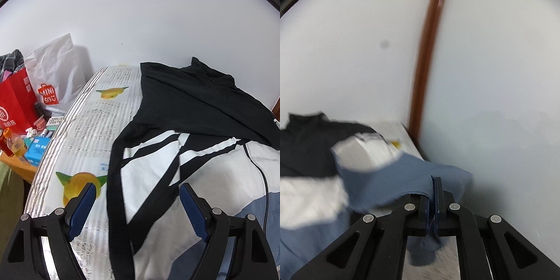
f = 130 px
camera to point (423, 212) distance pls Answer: 7.2 centimetres, roughly.
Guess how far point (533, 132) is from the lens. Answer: Maybe 17.8 centimetres.
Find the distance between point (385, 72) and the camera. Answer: I'd estimate 50.9 centimetres.
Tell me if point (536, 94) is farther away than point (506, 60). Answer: nope
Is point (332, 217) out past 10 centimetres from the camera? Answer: yep
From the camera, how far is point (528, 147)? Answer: 18.8 centimetres, roughly.
